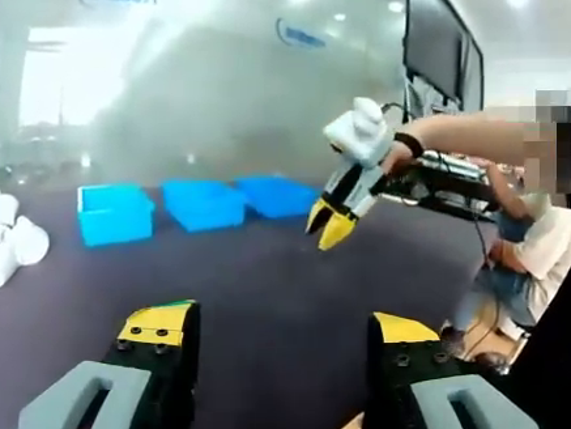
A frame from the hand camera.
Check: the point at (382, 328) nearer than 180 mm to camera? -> yes
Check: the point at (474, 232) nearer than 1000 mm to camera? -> yes
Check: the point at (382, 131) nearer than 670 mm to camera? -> yes
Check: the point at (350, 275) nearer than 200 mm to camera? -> no
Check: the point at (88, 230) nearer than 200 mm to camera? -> no
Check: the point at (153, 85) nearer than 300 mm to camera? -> no
